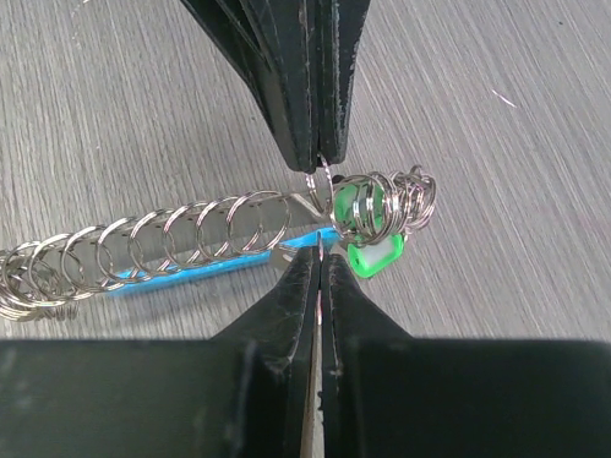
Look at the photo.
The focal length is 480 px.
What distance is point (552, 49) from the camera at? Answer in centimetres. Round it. 39
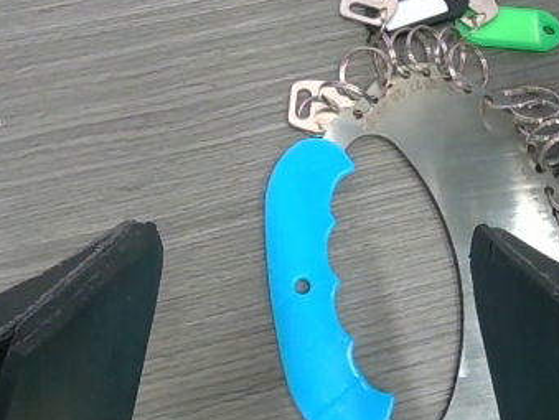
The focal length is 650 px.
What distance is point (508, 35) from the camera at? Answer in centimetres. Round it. 27
